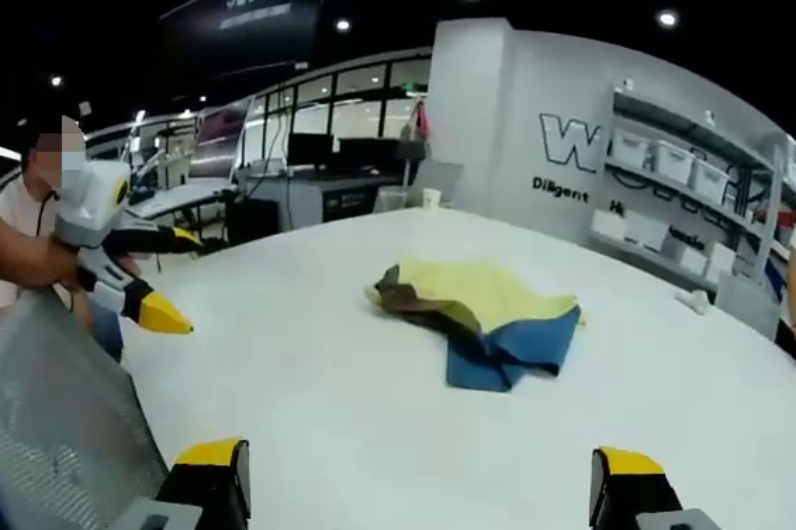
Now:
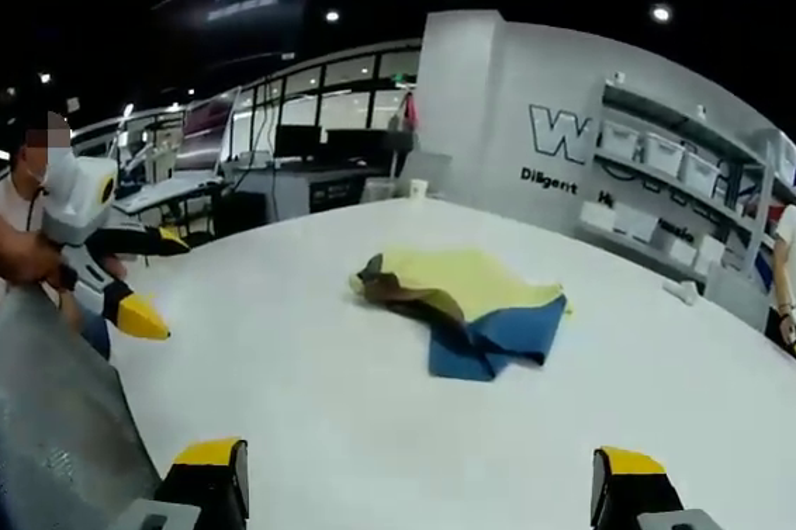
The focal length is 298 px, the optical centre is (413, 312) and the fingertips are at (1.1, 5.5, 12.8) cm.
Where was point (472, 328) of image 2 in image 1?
[489, 340]
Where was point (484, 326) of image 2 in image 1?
[500, 338]
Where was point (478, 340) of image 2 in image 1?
[495, 352]
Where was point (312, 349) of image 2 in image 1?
[330, 358]
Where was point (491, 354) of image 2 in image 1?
[507, 365]
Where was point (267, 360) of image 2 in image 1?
[284, 367]
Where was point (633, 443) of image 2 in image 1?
[634, 446]
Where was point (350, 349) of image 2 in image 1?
[368, 359]
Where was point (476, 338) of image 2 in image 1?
[492, 349]
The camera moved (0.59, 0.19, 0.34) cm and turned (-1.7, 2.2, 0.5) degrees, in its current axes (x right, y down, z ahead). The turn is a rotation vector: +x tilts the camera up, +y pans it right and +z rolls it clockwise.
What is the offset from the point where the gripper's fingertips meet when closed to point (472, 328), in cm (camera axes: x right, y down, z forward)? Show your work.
In image 1: (489, 340)
Lens distortion: small
With the camera's turn undone = (489, 340) rotated by (1.7, -2.2, -0.5) degrees = (477, 330)
Shift in x = 477 − 472 = 5 px, too small to triangulate
Depth by eye ≈ 31.7 cm
Right of the camera ≈ 6.5 cm
Down from the camera ≈ 1.7 cm
From the fingertips = (right, down, depth) − fingertips = (6.5, 1.7, 31.7) − (1.1, 5.5, 12.8) = (5.4, -3.8, 18.9) cm
If I closed now, would that point be between the fingertips? no
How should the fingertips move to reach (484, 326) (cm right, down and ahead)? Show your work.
In image 1: (500, 338)
Lens distortion: small
With the camera's turn undone = (500, 338) rotated by (1.7, -2.2, -0.5) degrees = (488, 328)
Shift in x = 488 − 484 = 4 px, too small to triangulate
Depth by eye ≈ 32.0 cm
Right of the camera ≈ 7.8 cm
Down from the camera ≈ 1.5 cm
From the fingertips = (right, down, depth) − fingertips = (7.8, 1.5, 32.0) − (1.1, 5.5, 12.8) = (6.7, -4.0, 19.2) cm
If I closed now, would that point be between the fingertips? no
